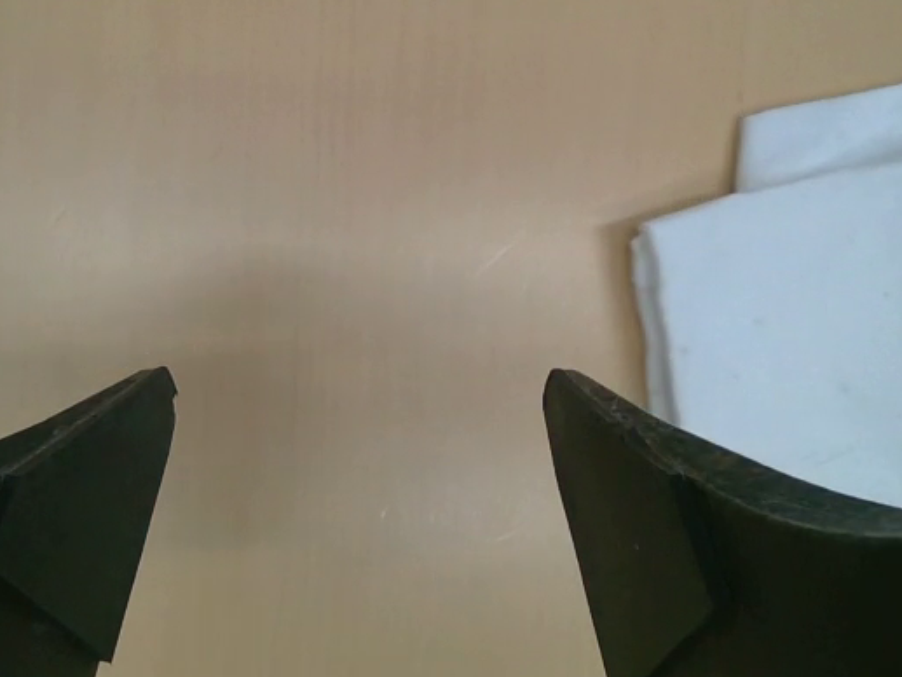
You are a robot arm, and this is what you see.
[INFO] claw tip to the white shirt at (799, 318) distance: 9.3 inches
